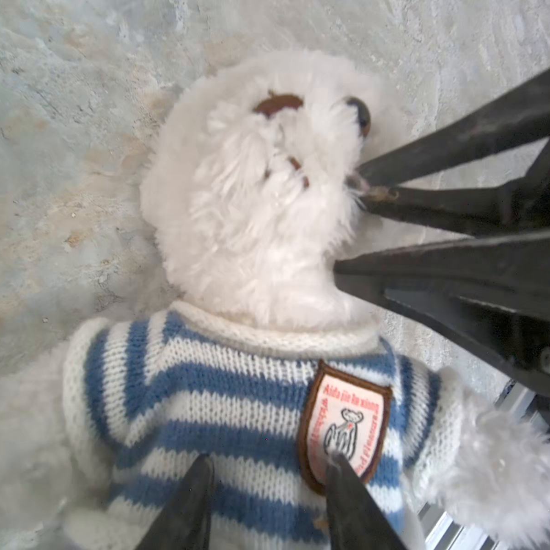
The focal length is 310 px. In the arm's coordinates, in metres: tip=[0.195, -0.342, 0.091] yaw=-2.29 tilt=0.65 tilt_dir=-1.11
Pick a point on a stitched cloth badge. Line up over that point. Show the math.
Stitched cloth badge: at (343, 420)
Going straight down, the gripper lands at: (266, 471)
Error right in the image ≈ 0.025 m
Error up in the image ≈ 0.013 m
Image right, in the arm's axes = (cos(yaw), sin(yaw)) = (cos(-2.29), sin(-2.29)) = (-0.659, -0.752)
Image up, in the arm's axes = (-sin(yaw), cos(yaw)) = (0.752, -0.659)
Move = error right × image right + error up × image up = 0.025 × (-0.659, -0.752) + 0.013 × (0.752, -0.659) = (-0.007, -0.027) m
Goal = tip + move = (0.195, -0.342) + (-0.007, -0.027) = (0.188, -0.369) m
Length of the move = √((-0.007)² + (-0.027)²) = 0.028 m
Lined up before moving (within 0.02 m)? 0.028 ≥ 0.02, so no
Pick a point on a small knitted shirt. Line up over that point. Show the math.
Small knitted shirt: at (181, 384)
Going straight down, the gripper lands at: (266, 471)
Error right in the image ≈ -0.025 m
Error up in the image ≈ 0.024 m
Image right, in the arm's axes = (cos(yaw), sin(yaw)) = (cos(-2.29), sin(-2.29)) = (-0.659, -0.752)
Image up, in the arm's axes = (-sin(yaw), cos(yaw)) = (0.752, -0.659)
Move = error right × image right + error up × image up = -0.025 × (-0.659, -0.752) + 0.024 × (0.752, -0.659) = (0.035, 0.003) m
Goal = tip + move = (0.195, -0.342) + (0.035, 0.003) = (0.230, -0.339) m
Length of the move = √(0.035² + 0.003²) = 0.035 m
Lined up before moving (within 0.02 m)? 0.035 ≥ 0.02, so no
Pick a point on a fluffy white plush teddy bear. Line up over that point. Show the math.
Fluffy white plush teddy bear: at (261, 375)
Going straight down, the gripper lands at: (266, 471)
Error right in the image ≈ -0.001 m
Error up in the image ≈ 0.027 m
Image right, in the arm's axes = (cos(yaw), sin(yaw)) = (cos(-2.29), sin(-2.29)) = (-0.659, -0.752)
Image up, in the arm's axes = (-sin(yaw), cos(yaw)) = (0.752, -0.659)
Move = error right × image right + error up × image up = -0.001 × (-0.659, -0.752) + 0.027 × (0.752, -0.659) = (0.021, -0.017) m
Goal = tip + move = (0.195, -0.342) + (0.021, -0.017) = (0.216, -0.359) m
Length of the move = √(0.021² + (-0.017)²) = 0.027 m
Lined up before moving (within 0.02 m)? 0.027 ≥ 0.02, so no
